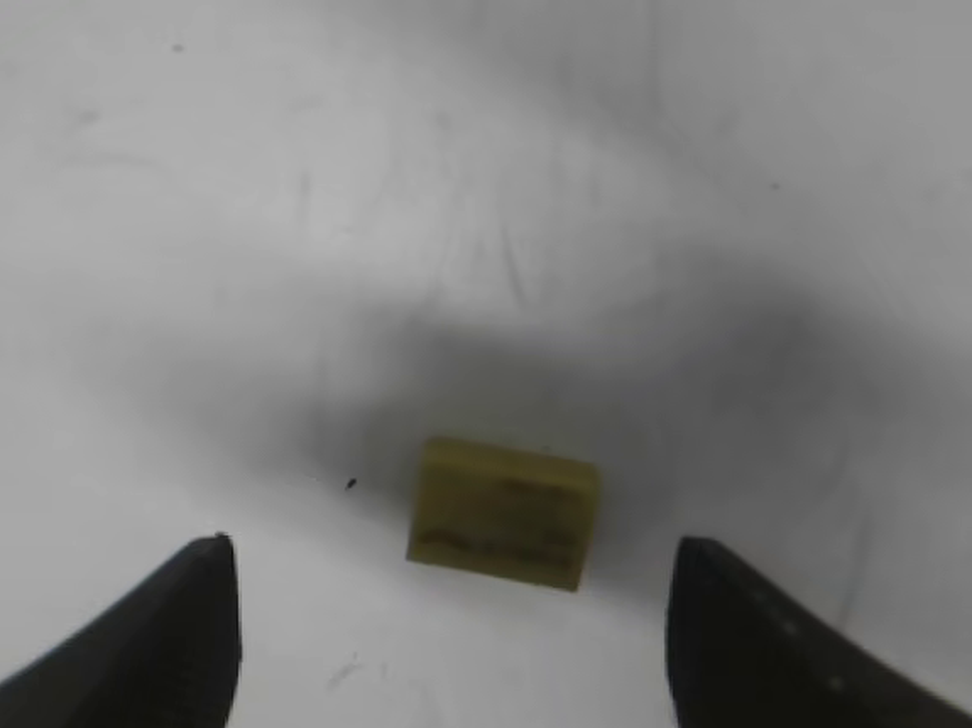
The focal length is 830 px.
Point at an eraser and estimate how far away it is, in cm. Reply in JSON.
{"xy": [502, 512], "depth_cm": 14.5}
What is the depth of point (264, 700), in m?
0.175
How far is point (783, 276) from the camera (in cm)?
14.1
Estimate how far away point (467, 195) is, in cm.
14.4
